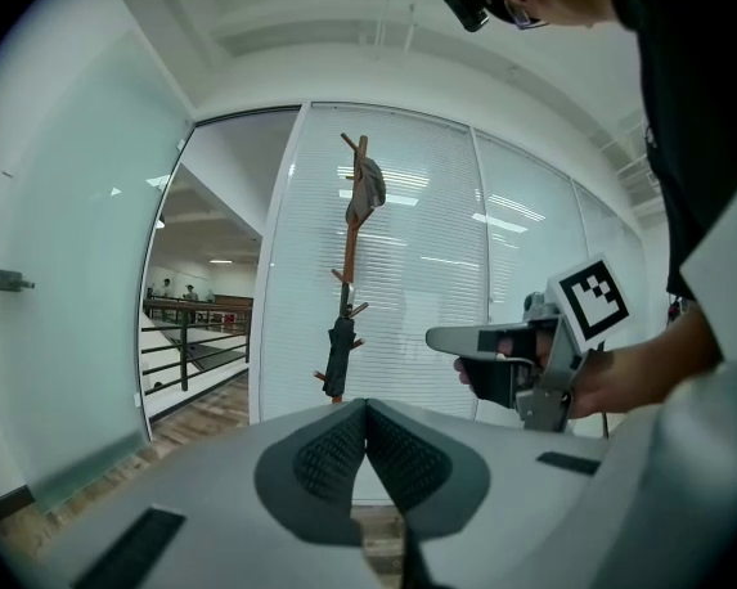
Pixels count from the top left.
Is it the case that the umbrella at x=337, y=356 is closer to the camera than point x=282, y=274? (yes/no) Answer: Yes
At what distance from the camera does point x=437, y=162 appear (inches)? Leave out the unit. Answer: 37.8
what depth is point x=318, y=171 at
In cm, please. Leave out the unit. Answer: 88.9
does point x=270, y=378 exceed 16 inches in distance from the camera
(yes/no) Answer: Yes
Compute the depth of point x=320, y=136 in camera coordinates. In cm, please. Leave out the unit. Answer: 91.5
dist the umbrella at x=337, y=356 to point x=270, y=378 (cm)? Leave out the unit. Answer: 49.2
